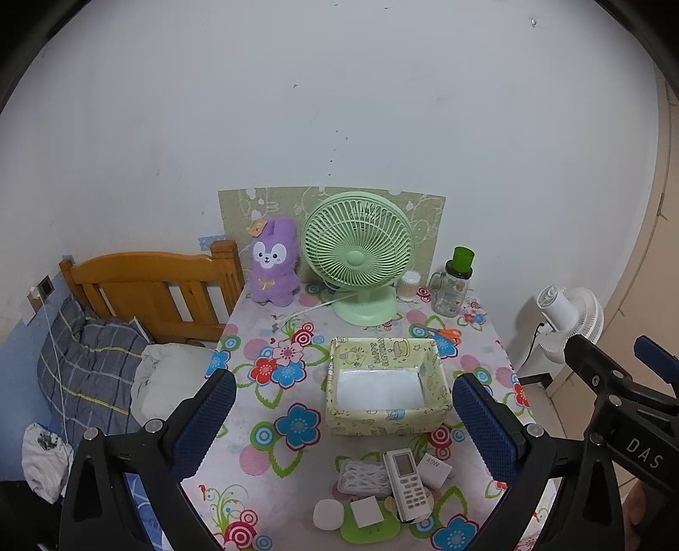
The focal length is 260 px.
> Between pixel (217, 141) and pixel (277, 103), how far is it (inches)? Number only.
6.9
> Between pixel (261, 159) and pixel (496, 206), how far is it (inches)? Number only.
25.2
> Between pixel (170, 220) and pixel (269, 449), how far is it (inches)? Number only.
26.4
> Which object lies further away from the lens, pixel (277, 103) or pixel (129, 244)?
pixel (129, 244)
> depth check: pixel (261, 159) beyond pixel (269, 449)?
yes
> Seen from the camera, which is farther off, pixel (217, 141) or pixel (496, 206)?
pixel (496, 206)
